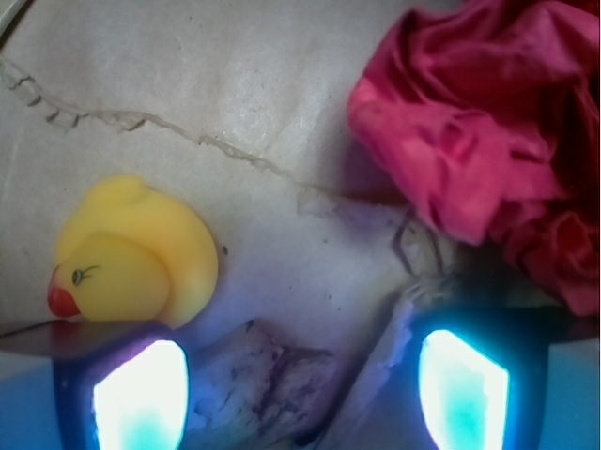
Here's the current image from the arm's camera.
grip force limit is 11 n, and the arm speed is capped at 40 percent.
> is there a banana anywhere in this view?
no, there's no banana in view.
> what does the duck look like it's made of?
it looks like it's made of smooth rubber or soft plastic.
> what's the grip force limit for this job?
11 n
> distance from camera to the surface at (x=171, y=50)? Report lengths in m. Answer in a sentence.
Judging by eye, the surface at (x=171, y=50) is 0.064 m from the camera.
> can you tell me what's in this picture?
a yellow toy duck with a red beak and a crumpled pinkish-red wad sit on a worn, pale surface with a crack-like line across it, with two glowing blue-white gripper tips at the bottom.
